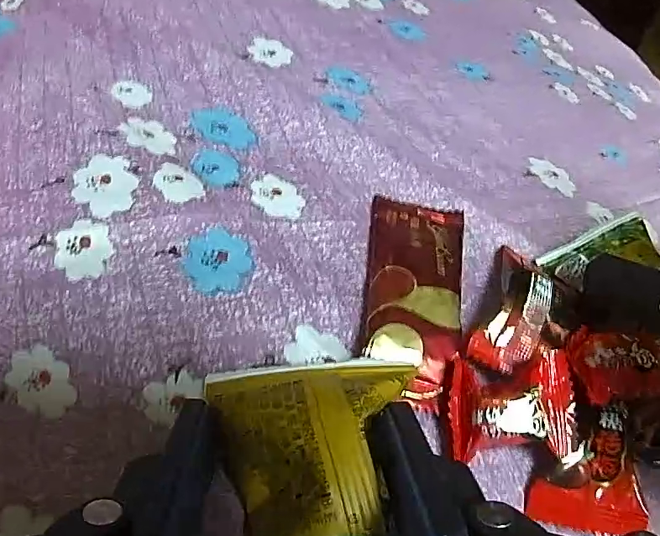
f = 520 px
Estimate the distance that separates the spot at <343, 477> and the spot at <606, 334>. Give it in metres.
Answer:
roughly 0.103 metres
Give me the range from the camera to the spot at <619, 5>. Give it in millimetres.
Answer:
roughly 2324 millimetres
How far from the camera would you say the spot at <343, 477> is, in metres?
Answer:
roughly 0.094 metres
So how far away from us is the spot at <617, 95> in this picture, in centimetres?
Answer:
roughly 33.1 centimetres
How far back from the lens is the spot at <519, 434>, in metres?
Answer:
roughly 0.124 metres
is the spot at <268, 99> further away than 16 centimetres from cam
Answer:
yes
